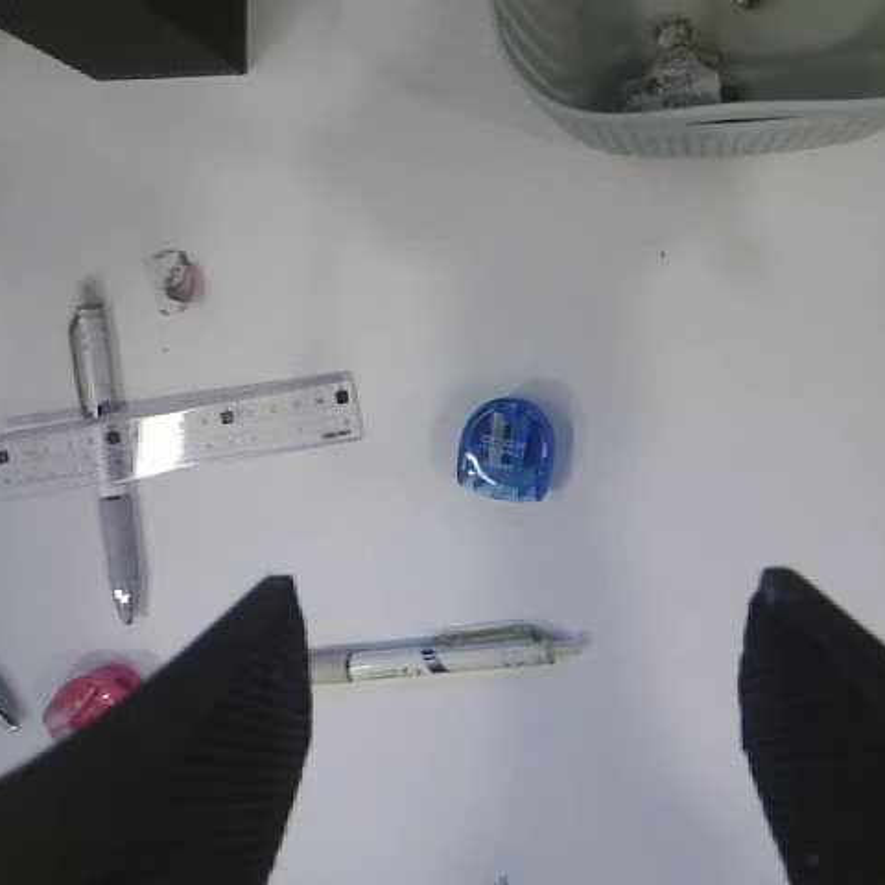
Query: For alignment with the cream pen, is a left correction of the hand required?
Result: yes
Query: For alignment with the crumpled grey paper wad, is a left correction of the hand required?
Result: no
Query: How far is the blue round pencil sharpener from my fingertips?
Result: The fingertips are 0.229 m from the blue round pencil sharpener.
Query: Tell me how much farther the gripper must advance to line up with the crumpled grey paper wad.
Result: About 0.259 m, forward only.
